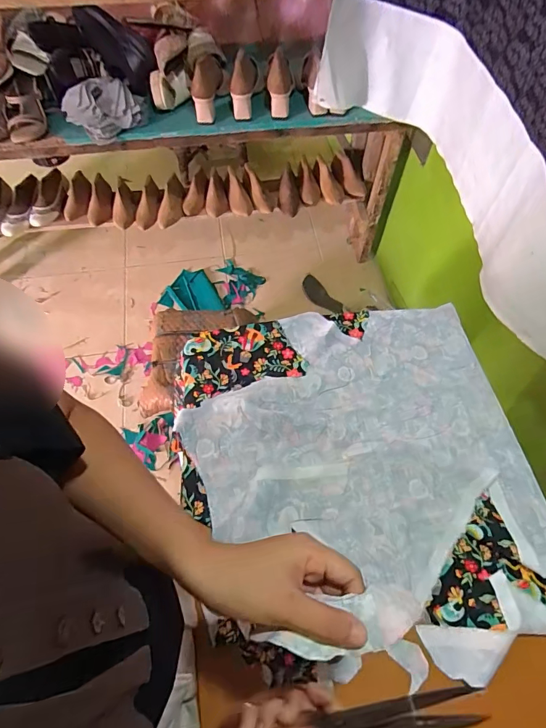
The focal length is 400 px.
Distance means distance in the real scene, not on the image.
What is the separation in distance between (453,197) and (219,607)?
1272 mm

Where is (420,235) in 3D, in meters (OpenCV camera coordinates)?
(0.496, -0.429, 1.361)

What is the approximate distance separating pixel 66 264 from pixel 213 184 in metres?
0.699

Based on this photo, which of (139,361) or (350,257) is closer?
(139,361)

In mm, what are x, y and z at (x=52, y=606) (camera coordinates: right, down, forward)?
(-117, 128, 214)

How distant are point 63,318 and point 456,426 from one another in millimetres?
1468

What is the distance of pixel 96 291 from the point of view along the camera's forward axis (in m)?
1.589

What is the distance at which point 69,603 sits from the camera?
0.743 feet

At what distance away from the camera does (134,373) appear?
141.3 centimetres

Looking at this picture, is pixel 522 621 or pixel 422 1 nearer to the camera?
pixel 522 621

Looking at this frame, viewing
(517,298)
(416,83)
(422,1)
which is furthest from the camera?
(416,83)

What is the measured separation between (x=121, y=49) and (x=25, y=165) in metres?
0.556

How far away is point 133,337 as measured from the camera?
1.527 m

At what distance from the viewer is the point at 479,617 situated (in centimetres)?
46.7

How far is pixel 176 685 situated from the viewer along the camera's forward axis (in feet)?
1.207

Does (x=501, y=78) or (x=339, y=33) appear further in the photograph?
(x=339, y=33)

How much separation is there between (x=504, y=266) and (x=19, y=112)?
120.9 cm

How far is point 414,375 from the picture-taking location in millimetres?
642

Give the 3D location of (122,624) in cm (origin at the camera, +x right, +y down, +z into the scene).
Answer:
(-10.7, 18.6, 28.5)

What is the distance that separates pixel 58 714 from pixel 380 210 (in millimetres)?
1491

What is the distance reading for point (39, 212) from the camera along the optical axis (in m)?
1.400

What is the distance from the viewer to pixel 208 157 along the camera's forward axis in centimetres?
180.3

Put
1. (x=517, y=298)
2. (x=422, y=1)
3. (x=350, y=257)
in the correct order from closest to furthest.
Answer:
(x=517, y=298) → (x=422, y=1) → (x=350, y=257)
